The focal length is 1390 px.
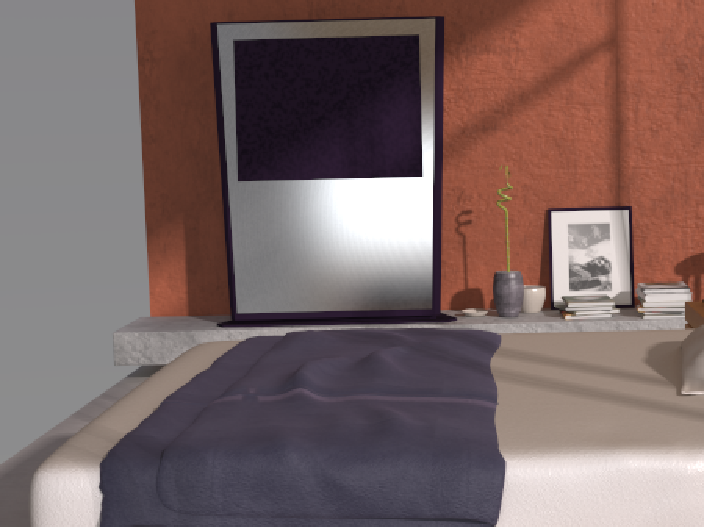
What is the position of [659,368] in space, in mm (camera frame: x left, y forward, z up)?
(-894, 3979, -305)

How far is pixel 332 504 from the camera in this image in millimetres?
3016

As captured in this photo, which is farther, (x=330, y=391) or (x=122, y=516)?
(x=330, y=391)

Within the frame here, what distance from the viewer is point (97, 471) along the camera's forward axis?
3.12m

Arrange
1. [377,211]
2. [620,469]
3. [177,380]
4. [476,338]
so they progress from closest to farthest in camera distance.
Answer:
[620,469] → [177,380] → [476,338] → [377,211]

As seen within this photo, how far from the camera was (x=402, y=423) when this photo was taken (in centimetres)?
319

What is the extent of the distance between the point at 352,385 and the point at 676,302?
12.1 feet

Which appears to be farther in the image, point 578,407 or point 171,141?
point 171,141

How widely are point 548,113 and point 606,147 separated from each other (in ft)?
1.21

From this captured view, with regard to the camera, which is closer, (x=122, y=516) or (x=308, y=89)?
(x=122, y=516)

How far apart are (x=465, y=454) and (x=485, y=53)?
189 inches

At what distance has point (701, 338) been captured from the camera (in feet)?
12.7

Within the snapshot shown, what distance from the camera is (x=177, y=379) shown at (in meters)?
4.13

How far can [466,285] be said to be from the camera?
25.1 ft

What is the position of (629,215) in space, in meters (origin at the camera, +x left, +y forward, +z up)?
(-1.52, 7.52, 0.27)

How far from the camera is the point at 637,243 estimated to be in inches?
297

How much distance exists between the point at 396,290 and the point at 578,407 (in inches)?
148

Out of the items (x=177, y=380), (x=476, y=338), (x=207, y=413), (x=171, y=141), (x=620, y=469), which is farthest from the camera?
(x=171, y=141)

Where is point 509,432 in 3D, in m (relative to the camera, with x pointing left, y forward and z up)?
(-0.37, 3.23, -0.40)

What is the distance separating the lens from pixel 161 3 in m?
7.67

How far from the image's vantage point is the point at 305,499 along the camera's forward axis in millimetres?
3021

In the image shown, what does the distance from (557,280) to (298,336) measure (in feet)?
10.7

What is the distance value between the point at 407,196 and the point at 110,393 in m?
1.80
